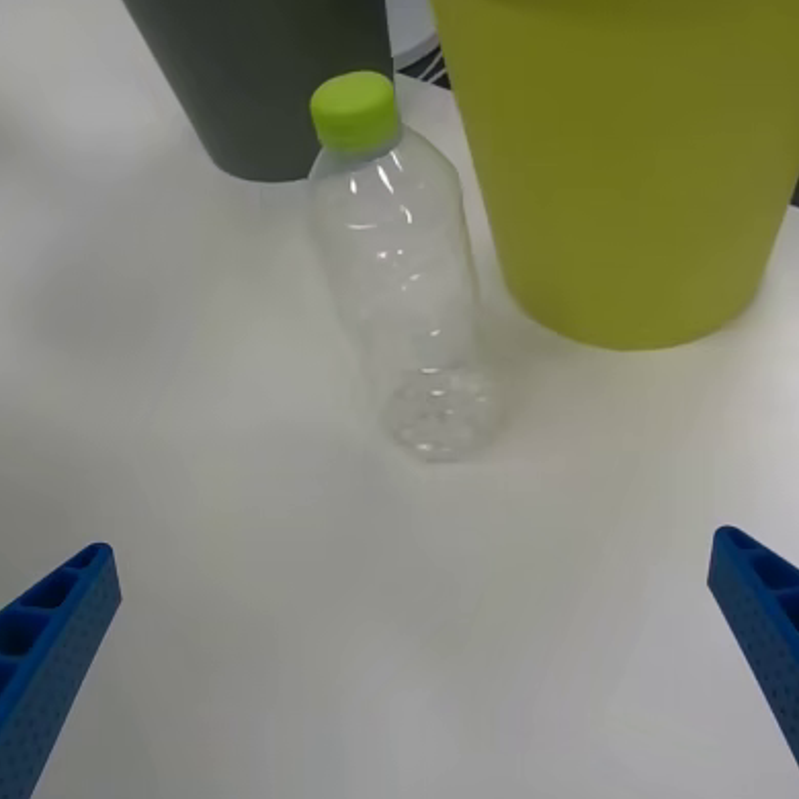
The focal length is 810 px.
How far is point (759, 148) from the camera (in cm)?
33.6
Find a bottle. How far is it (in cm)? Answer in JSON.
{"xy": [390, 230], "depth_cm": 30.2}
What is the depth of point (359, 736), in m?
0.335
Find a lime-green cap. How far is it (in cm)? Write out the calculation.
Location: (345, 111)
Opposite edges: (312, 111), (396, 111)
Size in pixels = 396 - 312 = 84 px
Physical size ≈ 3.0 cm
Depth = focal length × physical size / size in pixels = 810 × 3.0 / 84 = 28.9 cm
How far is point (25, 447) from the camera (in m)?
0.470
